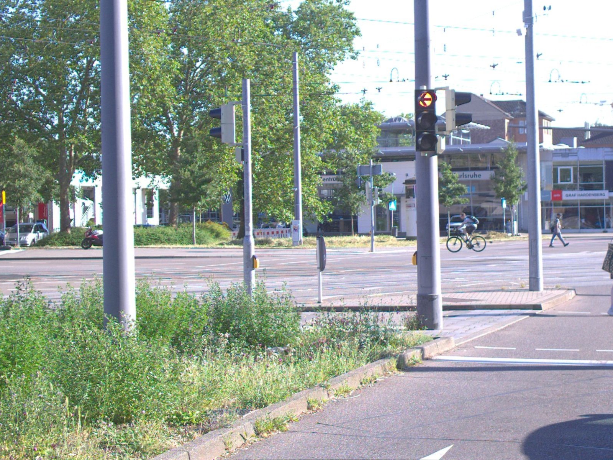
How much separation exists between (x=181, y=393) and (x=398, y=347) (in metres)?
5.00

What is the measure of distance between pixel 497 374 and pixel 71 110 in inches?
2438

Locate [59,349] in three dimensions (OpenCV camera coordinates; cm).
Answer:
(-171, 82, 913)

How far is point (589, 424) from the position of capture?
9.52 meters

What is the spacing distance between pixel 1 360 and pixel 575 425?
441 cm

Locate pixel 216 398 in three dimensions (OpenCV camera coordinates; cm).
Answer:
(-65, 119, 941)

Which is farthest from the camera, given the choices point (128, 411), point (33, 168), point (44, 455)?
point (33, 168)

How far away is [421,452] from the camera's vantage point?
844cm

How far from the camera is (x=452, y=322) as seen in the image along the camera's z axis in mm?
17252

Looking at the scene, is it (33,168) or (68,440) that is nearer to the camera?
(68,440)

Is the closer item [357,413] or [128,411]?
[128,411]

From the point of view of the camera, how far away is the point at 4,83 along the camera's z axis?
7332 centimetres

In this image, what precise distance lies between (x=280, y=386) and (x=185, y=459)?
2667 millimetres

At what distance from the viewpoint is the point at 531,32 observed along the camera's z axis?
948 inches

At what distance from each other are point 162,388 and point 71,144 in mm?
67225

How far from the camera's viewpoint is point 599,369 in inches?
518

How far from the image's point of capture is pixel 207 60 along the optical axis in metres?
77.7

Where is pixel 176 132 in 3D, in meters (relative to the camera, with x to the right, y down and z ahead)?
(-7.81, -5.82, 79.06)

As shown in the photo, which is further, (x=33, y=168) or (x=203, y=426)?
(x=33, y=168)

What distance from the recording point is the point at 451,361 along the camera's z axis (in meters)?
13.7

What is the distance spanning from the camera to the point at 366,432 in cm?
911

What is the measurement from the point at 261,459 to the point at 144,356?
1.16 metres

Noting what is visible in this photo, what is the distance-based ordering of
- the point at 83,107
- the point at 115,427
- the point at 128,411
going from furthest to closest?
the point at 83,107, the point at 128,411, the point at 115,427
